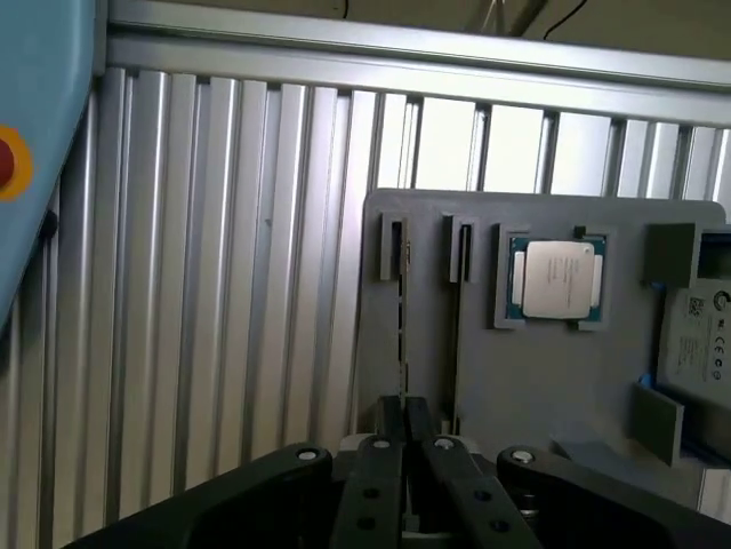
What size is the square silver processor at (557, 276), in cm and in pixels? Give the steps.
Actual size ≈ 4.2 cm
Opposite edges: (557, 241), (557, 318)
Apparent size = 318 − 241 = 77 px
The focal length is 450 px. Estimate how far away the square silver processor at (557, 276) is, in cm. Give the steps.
Depth = focal length × actual size / apparent size = 450 × 4.2 / 77 = 24.5 cm
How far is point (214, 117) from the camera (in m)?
0.253
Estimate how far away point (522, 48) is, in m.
0.252
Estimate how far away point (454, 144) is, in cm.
25.7
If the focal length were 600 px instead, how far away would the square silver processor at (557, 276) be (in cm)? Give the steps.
Depth = focal length × actual size / apparent size = 600 × 4.2 / 77 = 32.7 cm
